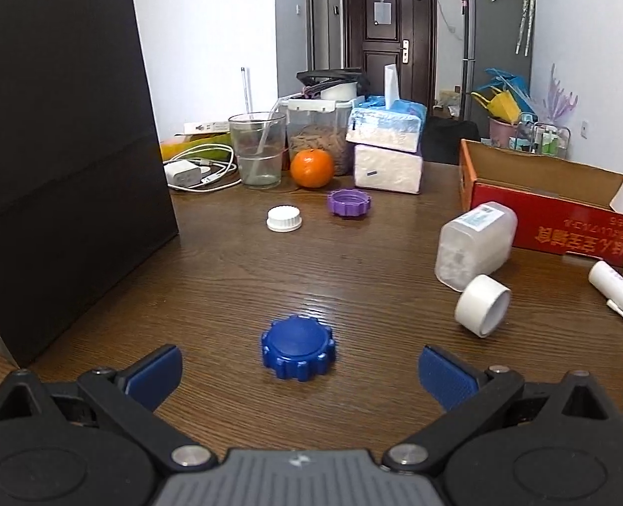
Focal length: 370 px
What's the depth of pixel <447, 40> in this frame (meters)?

3.91 m

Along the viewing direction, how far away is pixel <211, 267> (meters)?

0.38 m

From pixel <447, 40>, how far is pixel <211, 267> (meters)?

4.81 m

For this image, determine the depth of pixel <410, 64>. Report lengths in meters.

4.23 m

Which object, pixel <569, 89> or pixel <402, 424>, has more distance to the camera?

Pixel <569, 89>

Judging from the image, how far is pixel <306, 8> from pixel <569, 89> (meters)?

2.47 m

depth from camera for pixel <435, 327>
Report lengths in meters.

0.29 m

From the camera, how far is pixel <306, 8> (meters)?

3.00 m

